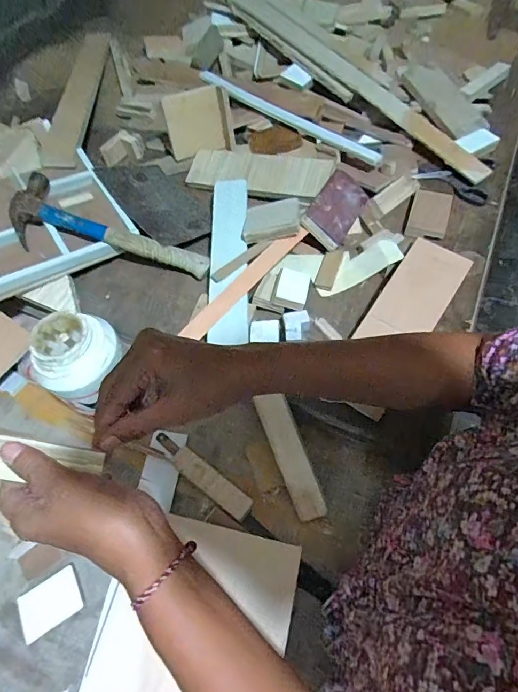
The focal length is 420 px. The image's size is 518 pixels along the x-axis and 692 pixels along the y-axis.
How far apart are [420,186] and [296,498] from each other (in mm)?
491

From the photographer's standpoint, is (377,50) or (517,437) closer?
(517,437)

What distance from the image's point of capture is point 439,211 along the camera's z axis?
61.5cm

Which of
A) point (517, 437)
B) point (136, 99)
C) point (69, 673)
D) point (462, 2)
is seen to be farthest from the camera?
point (462, 2)

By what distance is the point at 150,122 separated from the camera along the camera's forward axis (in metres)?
0.820

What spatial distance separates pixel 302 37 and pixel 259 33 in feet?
0.404

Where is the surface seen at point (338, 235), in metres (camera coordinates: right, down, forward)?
(0.112, -0.155, 0.585)

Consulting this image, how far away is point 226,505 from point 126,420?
24.5 centimetres

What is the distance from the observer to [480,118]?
70.7 centimetres

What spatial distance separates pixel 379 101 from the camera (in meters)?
0.741

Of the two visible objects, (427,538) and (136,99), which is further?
(136,99)

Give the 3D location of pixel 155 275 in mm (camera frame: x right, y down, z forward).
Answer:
(-153, -104, 614)

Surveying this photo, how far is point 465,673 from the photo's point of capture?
200mm

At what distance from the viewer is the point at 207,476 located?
1.605 feet

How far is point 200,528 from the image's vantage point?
17.35 inches

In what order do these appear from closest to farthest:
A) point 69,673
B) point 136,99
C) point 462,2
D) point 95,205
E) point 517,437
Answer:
point 517,437 < point 69,673 < point 95,205 < point 136,99 < point 462,2

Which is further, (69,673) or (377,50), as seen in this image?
(377,50)

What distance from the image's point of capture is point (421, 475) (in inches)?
13.83

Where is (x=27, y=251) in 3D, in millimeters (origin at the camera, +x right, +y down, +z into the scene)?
(-325, -132, 580)

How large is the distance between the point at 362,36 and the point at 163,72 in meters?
0.435

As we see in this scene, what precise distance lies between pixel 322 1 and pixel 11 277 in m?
1.005

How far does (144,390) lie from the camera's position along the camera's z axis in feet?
0.887
